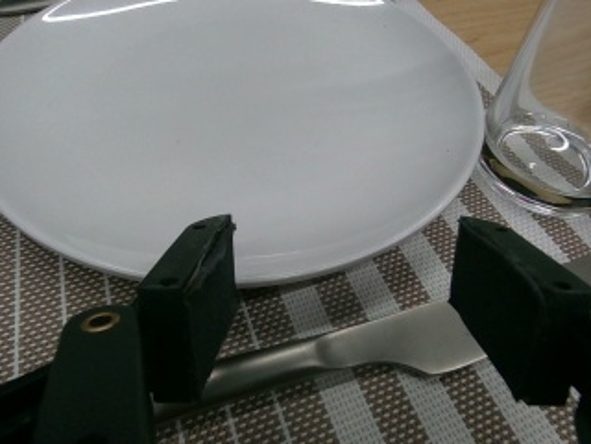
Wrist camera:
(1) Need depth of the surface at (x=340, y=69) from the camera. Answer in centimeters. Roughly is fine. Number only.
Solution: 23
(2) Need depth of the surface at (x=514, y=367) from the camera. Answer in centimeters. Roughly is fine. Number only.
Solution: 8
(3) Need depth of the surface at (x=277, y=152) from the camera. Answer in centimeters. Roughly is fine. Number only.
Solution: 20
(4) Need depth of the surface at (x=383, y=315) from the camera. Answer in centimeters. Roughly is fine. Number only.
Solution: 14
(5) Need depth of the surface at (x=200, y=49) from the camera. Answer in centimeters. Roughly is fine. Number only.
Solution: 24
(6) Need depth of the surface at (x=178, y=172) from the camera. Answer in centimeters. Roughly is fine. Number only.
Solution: 18
